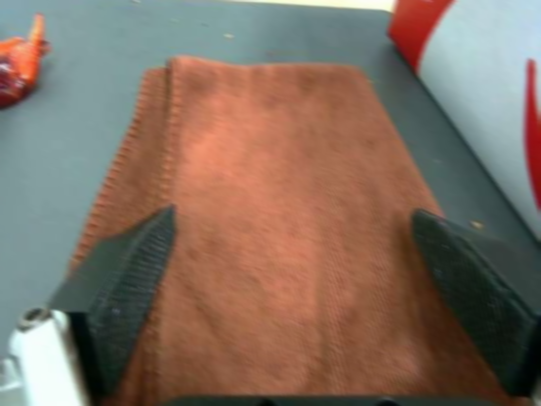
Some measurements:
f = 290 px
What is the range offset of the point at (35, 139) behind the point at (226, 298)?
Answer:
Roughly 7 centimeters.
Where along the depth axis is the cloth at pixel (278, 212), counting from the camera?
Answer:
It's about 14 centimeters away.
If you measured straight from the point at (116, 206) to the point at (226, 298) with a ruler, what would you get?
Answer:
About 6 centimeters, straight-line.
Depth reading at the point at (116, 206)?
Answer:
13 centimeters.
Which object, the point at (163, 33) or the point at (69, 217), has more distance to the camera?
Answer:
Farther: the point at (163, 33)
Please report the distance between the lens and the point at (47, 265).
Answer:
13 centimeters or so.
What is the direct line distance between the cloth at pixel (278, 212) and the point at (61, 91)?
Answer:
Close to 18 centimeters.
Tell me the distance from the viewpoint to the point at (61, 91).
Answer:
21 centimeters from the camera.
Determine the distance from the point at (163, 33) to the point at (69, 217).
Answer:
Around 17 centimeters, point to point.
